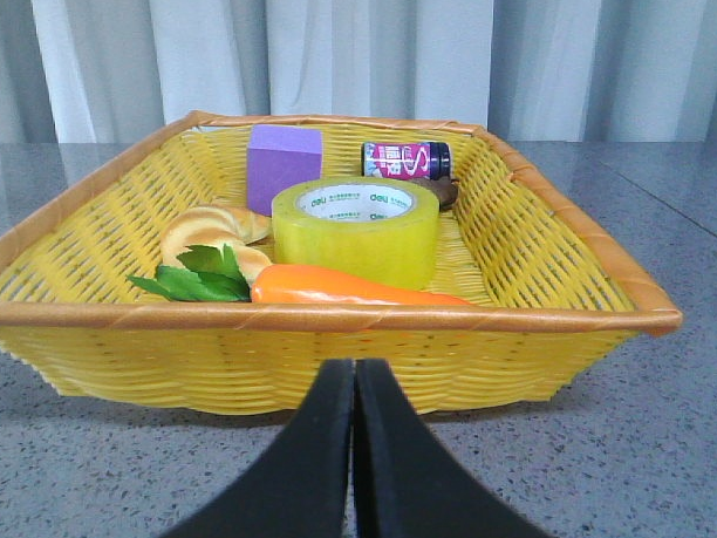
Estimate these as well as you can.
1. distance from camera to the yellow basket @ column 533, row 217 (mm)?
364 mm
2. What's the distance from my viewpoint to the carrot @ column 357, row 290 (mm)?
303 mm
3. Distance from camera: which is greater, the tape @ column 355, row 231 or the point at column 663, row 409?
the tape @ column 355, row 231
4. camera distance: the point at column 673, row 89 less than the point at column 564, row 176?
no
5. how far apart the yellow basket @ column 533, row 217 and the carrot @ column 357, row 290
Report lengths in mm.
133 mm
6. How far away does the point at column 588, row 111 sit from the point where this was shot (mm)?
770 mm
